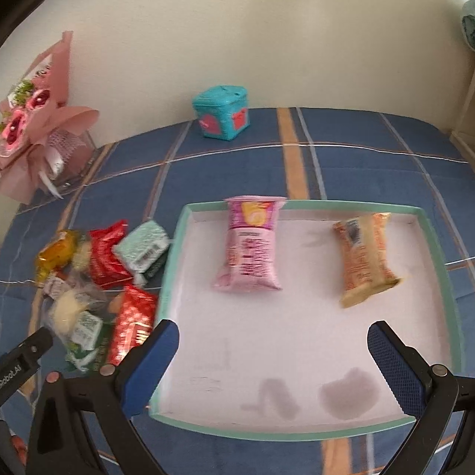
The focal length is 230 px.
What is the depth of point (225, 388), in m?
0.18
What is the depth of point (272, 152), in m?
0.33
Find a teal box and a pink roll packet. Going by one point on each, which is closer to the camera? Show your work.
Teal box: pixel (221, 108), depth: about 30.6 cm
Pink roll packet: pixel (249, 266), depth: about 20.8 cm
Depths: 20.8 < 30.6
Closer to the camera: pink roll packet
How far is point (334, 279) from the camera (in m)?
0.23
